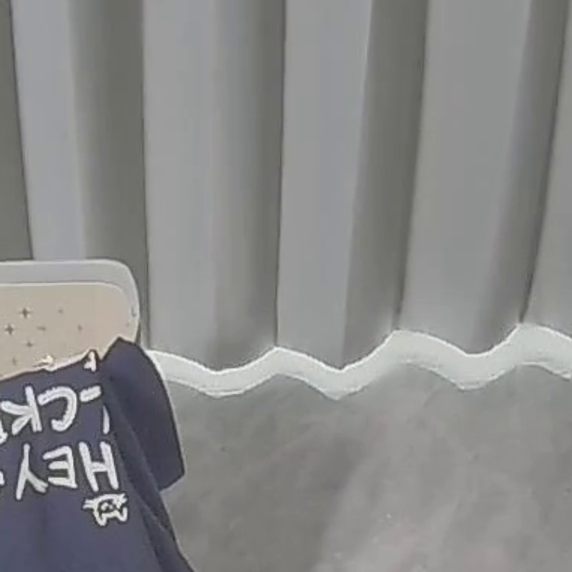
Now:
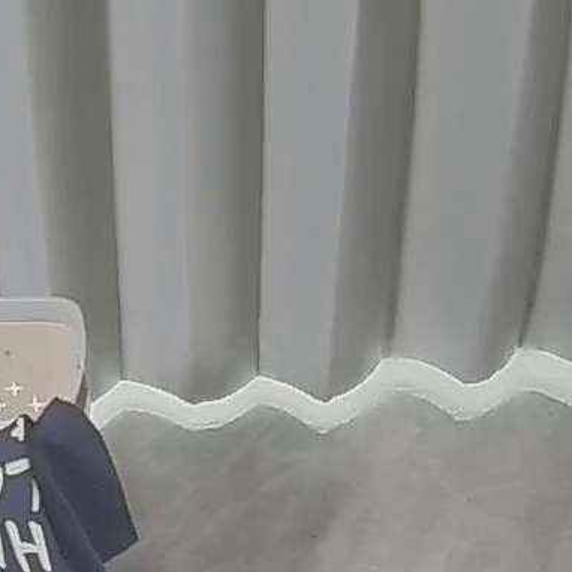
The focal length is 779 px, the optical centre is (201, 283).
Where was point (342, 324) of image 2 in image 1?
[354, 298]
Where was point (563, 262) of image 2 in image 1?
[560, 243]
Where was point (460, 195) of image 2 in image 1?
[465, 178]
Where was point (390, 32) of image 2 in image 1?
[401, 27]
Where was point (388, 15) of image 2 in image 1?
[399, 12]
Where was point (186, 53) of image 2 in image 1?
[215, 44]
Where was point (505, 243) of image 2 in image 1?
[506, 223]
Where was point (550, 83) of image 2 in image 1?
[547, 74]
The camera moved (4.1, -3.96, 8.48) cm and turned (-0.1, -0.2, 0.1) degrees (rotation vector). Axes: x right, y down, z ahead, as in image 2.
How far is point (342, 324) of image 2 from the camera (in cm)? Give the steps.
Match in image 1: (354, 298)
Lens distortion: small
With the camera's turn undone = (354, 298) rotated by (0.1, 0.2, -0.1) degrees = (357, 296)
Disparity in y = 296 − 324 = -28 px
Pixels from centre = 296 − 283 = 13 px
Depth = (focal length × move down − pixels from centre × move ahead) ÷ disparity = (779 × (-3.96) − 13 × 8.48) ÷ (-28) = (-3084.84 − 110.24) ÷ (-28) = -3195.08 ÷ (-28) = 114.1 cm
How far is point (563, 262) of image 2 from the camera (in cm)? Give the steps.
Match in image 1: (560, 243)
Lens distortion: too large to triangulate
Depth ≈ 115.0 cm
